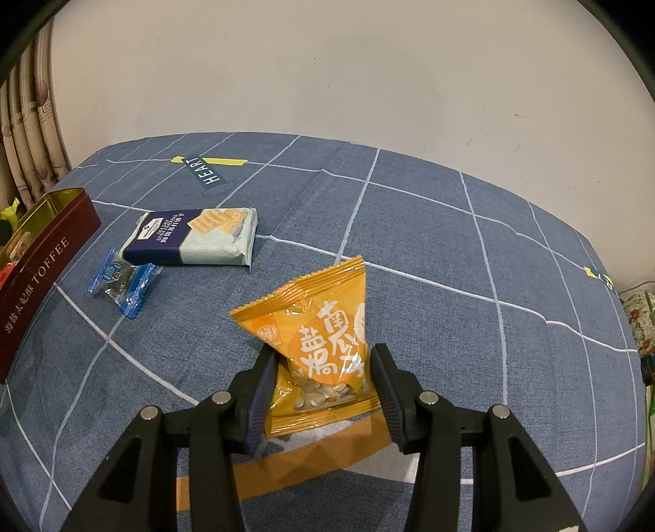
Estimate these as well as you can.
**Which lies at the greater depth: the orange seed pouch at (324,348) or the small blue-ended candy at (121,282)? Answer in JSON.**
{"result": "small blue-ended candy"}

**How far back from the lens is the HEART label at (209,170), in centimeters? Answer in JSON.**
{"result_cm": 27.0}

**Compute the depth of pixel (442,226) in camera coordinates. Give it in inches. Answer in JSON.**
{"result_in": 8.4}

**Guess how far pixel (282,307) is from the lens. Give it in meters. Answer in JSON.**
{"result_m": 0.113}

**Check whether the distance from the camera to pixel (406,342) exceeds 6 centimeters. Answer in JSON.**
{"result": true}

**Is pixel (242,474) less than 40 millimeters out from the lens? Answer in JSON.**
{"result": false}

